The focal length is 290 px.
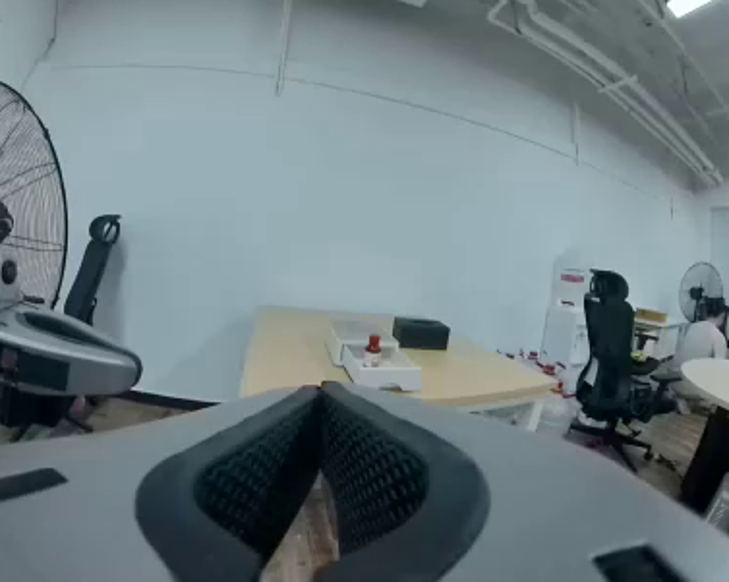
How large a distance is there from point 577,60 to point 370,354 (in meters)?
2.58

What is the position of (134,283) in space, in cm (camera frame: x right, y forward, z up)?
(-130.8, 138.4, 0.1)

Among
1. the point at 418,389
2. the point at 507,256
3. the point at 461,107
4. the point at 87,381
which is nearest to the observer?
the point at 87,381

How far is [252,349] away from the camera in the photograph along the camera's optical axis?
906mm

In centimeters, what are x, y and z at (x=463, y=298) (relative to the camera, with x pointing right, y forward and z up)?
(67.1, 198.7, -6.2)

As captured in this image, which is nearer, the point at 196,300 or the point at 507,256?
the point at 196,300

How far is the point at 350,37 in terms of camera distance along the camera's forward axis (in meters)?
1.50

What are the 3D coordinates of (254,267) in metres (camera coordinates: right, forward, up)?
(-0.619, 1.568, 0.121)

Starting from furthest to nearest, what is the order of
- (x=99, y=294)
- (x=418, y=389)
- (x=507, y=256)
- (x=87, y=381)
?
(x=507, y=256) > (x=99, y=294) > (x=418, y=389) > (x=87, y=381)

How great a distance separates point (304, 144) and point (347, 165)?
0.933 ft

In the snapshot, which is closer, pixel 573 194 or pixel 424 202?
pixel 424 202

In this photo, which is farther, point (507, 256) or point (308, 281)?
point (507, 256)

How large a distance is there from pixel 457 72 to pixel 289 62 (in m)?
1.22

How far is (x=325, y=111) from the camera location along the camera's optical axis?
153.5cm

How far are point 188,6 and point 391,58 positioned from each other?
1443 mm

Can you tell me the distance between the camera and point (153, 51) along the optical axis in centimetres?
114.8

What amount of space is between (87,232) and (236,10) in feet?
5.64

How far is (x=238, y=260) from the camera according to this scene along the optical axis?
1.54 meters

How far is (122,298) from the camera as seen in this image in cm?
137.6

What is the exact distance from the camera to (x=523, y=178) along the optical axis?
2014mm

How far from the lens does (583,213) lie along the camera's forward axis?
7.414 ft

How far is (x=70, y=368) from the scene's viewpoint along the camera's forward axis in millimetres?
126

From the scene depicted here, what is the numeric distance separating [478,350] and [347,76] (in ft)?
5.66
